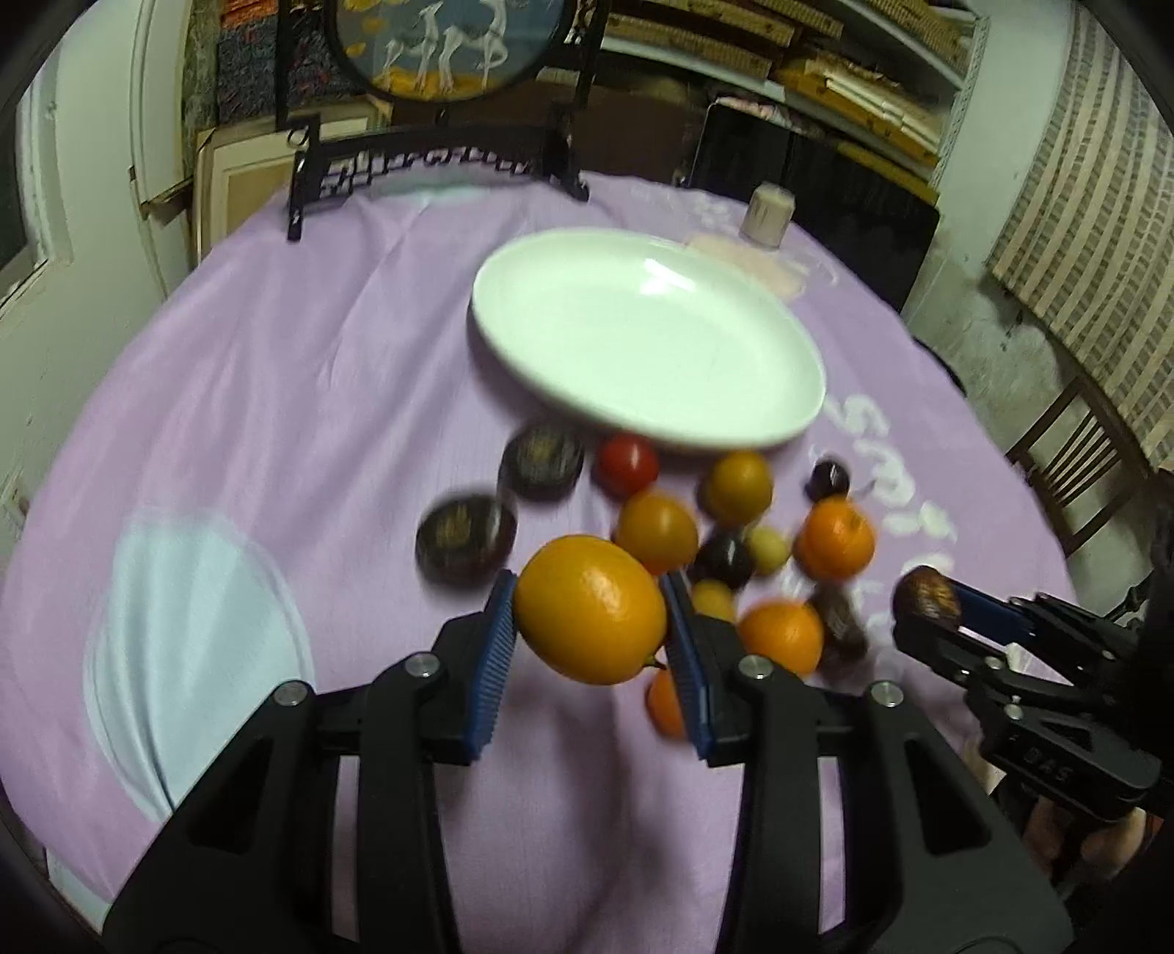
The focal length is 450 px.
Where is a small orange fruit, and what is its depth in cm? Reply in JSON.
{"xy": [588, 607], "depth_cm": 9.9}
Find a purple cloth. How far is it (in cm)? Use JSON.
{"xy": [315, 389], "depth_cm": 23.0}
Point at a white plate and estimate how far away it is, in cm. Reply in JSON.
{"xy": [654, 339], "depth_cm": 31.7}
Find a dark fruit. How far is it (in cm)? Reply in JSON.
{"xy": [723, 558], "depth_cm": 19.0}
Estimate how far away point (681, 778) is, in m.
0.14
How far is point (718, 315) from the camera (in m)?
0.36
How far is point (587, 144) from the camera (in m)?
1.00
